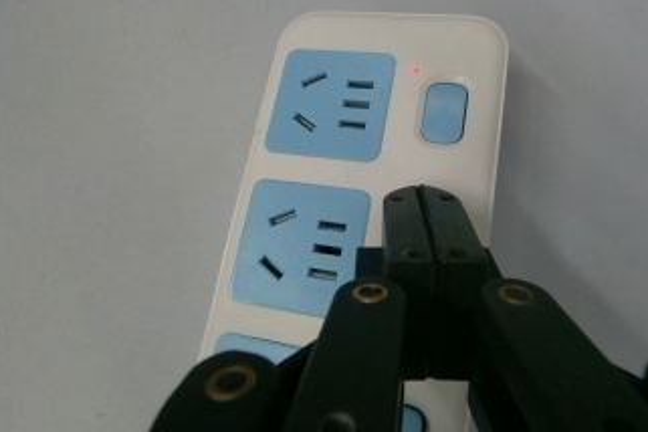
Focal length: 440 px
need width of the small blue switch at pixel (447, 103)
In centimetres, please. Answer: 1.1
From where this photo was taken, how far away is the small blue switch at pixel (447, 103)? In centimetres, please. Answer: 12.0
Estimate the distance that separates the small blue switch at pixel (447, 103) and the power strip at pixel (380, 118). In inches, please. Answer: 0.7
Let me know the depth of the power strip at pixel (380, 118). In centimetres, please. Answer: 12.2
